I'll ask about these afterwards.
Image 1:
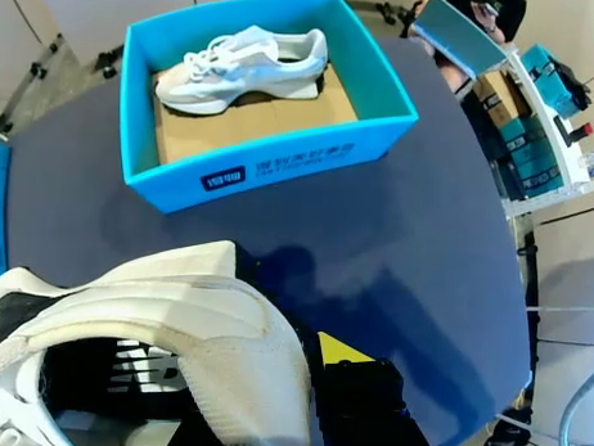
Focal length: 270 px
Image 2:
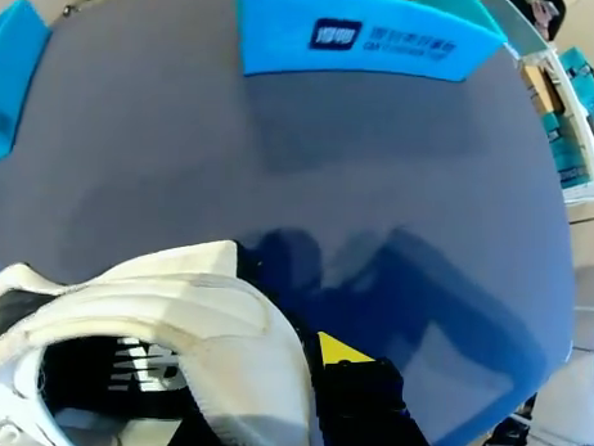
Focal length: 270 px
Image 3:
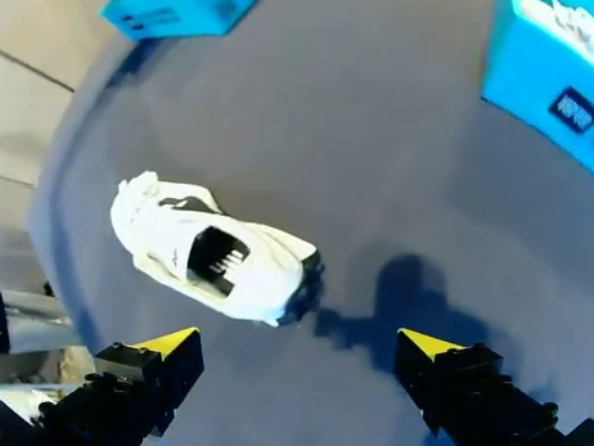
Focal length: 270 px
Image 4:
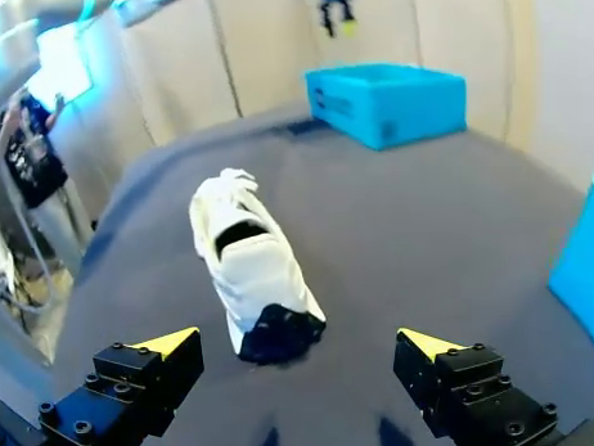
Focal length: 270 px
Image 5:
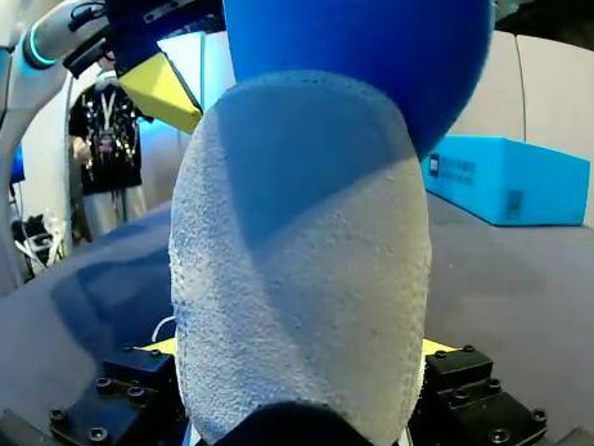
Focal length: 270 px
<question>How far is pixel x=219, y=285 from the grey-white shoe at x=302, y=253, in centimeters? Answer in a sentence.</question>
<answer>The straight-line distance between pixel x=219, y=285 and the grey-white shoe at x=302, y=253 is 2.0 centimetres.</answer>
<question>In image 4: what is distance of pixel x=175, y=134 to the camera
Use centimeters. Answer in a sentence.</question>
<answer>Seen from the camera, pixel x=175, y=134 lies at a depth of 171.5 centimetres.</answer>
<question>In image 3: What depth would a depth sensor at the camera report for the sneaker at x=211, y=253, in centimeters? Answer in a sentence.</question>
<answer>Along the camera's viewing axis, the sneaker at x=211, y=253 is 26.7 centimetres out.</answer>
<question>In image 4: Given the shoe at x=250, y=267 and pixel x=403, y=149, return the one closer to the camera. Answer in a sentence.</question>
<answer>Between the shoe at x=250, y=267 and pixel x=403, y=149, the one more in the foreground is the shoe at x=250, y=267.</answer>
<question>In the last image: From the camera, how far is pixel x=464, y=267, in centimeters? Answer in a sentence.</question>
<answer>The range from the camera to pixel x=464, y=267 is 23.1 centimetres.</answer>
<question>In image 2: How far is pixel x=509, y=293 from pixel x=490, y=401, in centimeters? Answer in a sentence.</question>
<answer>Taking depth into account, pixel x=509, y=293 and pixel x=490, y=401 are 19.8 centimetres apart.</answer>
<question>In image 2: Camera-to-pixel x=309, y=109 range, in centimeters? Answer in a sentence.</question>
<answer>Seen from the camera, pixel x=309, y=109 lies at a depth of 31.5 centimetres.</answer>
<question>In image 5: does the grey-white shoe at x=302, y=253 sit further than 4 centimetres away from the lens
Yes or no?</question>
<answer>yes</answer>
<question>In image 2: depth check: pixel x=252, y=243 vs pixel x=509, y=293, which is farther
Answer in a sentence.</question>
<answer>Comparing pixel x=509, y=293 and pixel x=252, y=243, the more distant object is pixel x=509, y=293.</answer>
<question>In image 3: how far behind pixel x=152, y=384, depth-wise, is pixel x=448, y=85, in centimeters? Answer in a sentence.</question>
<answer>From the camera, pixel x=448, y=85 is more distant than pixel x=152, y=384 by 19.7 centimetres.</answer>
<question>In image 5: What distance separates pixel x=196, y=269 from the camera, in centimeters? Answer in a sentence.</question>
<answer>The distance from the camera to pixel x=196, y=269 is 6.0 centimetres.</answer>
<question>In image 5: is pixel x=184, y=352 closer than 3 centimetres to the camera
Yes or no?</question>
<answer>no</answer>
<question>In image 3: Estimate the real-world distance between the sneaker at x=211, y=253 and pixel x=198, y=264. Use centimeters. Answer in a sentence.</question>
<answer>The Euclidean distance from the sneaker at x=211, y=253 to pixel x=198, y=264 measures 1.8 centimetres.</answer>
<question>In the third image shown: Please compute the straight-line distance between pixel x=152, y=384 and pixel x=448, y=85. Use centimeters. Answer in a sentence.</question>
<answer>Pixel x=152, y=384 and pixel x=448, y=85 sit about 37.4 centimetres from each other.</answer>
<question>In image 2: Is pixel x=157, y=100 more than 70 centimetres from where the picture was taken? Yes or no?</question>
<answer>no</answer>
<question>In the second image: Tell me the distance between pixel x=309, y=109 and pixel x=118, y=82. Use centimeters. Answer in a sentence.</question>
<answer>Pixel x=118, y=82 lies at a distance from pixel x=309, y=109 of about 27.2 centimetres.</answer>
